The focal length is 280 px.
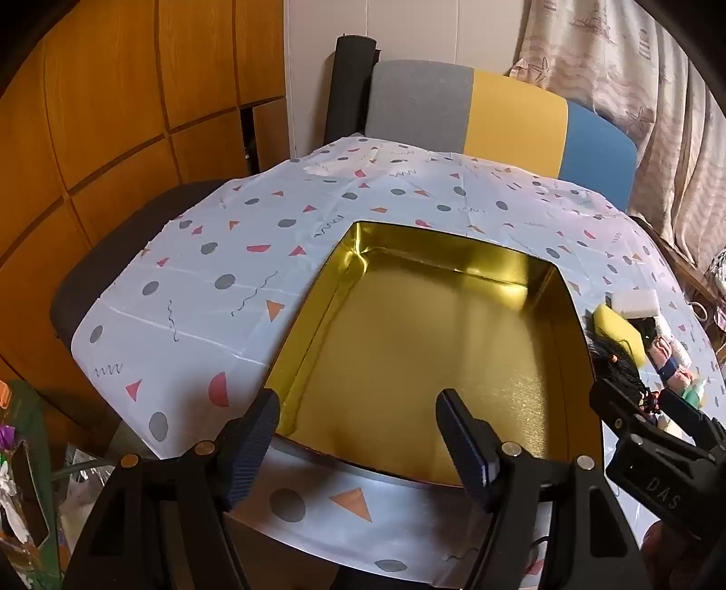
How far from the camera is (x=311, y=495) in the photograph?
180 mm

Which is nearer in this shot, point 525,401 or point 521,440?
point 521,440

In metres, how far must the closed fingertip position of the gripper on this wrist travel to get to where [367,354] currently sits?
0.135

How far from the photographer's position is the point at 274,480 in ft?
0.611

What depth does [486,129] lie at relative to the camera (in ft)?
2.434

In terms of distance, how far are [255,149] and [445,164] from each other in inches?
33.50

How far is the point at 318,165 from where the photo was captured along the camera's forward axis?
649 mm

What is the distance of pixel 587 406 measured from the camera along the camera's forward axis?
0.576ft

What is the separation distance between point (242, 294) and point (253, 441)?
270 mm

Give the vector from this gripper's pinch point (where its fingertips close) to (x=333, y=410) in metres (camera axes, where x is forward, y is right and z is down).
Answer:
(0.097, -0.019, 0.044)

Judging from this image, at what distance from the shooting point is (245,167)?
102.2cm

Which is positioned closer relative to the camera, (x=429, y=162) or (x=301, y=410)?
(x=301, y=410)

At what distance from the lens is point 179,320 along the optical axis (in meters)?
0.293

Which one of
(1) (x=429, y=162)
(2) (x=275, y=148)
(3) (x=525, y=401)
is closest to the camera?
(3) (x=525, y=401)

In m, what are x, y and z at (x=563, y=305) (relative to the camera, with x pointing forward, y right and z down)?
(0.258, 0.239, -0.014)

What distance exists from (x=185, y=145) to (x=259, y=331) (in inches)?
32.86

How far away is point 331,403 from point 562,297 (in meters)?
0.283

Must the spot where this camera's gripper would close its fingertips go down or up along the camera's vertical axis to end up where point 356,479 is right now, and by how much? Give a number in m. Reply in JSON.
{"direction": "down", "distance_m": 0.089}

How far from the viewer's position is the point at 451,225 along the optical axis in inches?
16.91

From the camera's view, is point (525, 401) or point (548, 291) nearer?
point (525, 401)

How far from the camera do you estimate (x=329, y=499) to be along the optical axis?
0.584 feet

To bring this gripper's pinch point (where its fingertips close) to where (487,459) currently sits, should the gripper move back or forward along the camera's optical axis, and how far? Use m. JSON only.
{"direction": "back", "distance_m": 0.061}

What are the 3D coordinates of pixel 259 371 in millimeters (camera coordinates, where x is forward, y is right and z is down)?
(253, -93, 51)

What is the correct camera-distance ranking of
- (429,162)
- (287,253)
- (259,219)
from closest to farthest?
1. (287,253)
2. (259,219)
3. (429,162)

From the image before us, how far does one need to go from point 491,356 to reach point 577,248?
1.336ft

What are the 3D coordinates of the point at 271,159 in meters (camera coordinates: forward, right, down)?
(1.155, -0.412, -0.763)

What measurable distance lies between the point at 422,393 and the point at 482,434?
0.160 m
